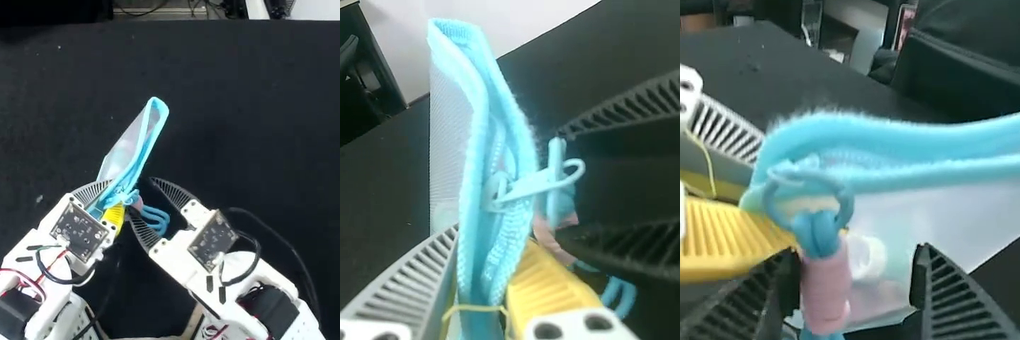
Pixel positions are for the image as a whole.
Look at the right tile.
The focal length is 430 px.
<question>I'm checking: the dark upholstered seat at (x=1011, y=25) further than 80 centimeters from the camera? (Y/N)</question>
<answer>N</answer>
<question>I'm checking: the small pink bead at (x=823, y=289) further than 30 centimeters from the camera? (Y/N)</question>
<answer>N</answer>
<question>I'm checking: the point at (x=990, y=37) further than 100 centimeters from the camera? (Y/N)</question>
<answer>N</answer>
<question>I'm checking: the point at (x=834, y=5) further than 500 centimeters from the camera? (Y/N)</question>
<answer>N</answer>
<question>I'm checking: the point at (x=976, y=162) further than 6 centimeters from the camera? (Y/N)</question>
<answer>Y</answer>
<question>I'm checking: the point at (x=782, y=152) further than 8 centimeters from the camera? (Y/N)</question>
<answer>Y</answer>
